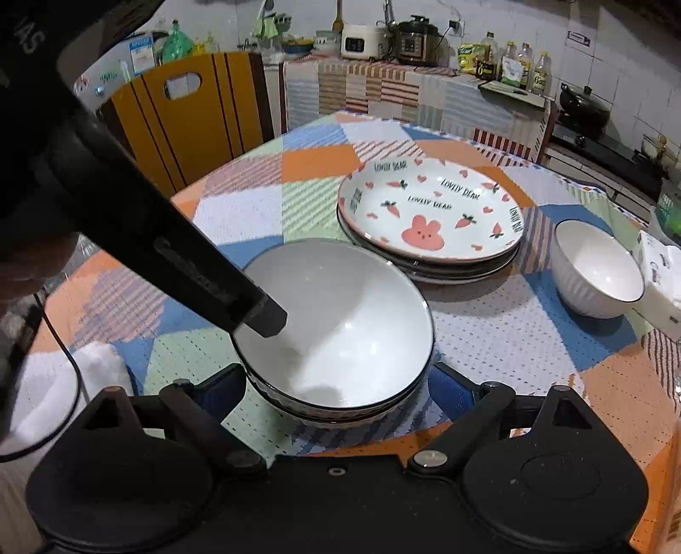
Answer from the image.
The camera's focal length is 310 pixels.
**Question:** Can you tell how far the yellow chair at (191, 114) is from the camera? Use inches. Format: JSON
**Answer:** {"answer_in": 21.4}

**Question:** Depth reading at the rabbit-and-carrot plate at (430, 217)? Use inches. Format: JSON
**Answer:** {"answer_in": 12.8}

**Question:** How far away from the viewer does the spot at (610, 280) sit? Use inches. Format: JSON
**Answer:** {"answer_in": 9.8}

